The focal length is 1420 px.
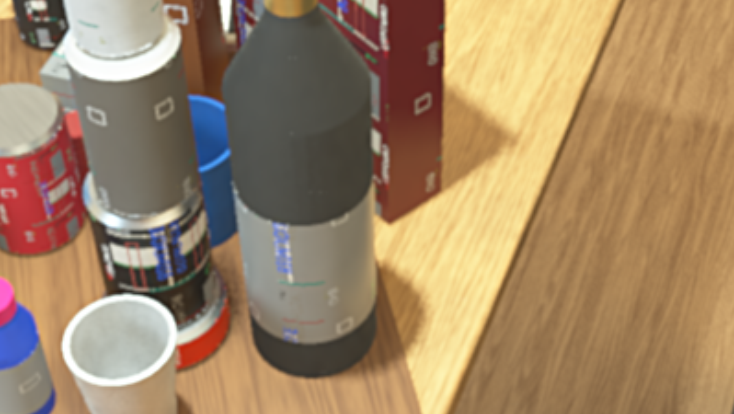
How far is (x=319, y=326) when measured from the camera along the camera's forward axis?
0.936 m

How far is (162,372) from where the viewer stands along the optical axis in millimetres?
878

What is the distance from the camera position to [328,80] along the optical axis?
2.633 feet

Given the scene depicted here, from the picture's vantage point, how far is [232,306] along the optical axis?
102.2 cm

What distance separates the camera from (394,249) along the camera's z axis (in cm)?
105.7

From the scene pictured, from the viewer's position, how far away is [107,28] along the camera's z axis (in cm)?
78.1

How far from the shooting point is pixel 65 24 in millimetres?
1194

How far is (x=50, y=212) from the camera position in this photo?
1030mm
